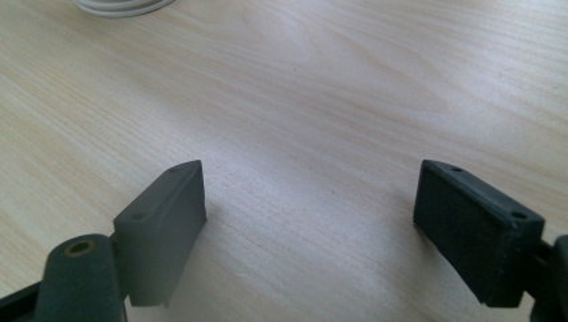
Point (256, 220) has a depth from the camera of 104 mm.
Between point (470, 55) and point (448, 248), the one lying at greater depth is point (470, 55).
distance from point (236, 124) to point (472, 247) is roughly 93 mm
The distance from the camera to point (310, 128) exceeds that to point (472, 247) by 54 mm.
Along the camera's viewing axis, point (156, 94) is 133 mm out.
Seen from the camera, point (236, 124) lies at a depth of 124 mm.
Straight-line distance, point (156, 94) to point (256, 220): 77 mm.
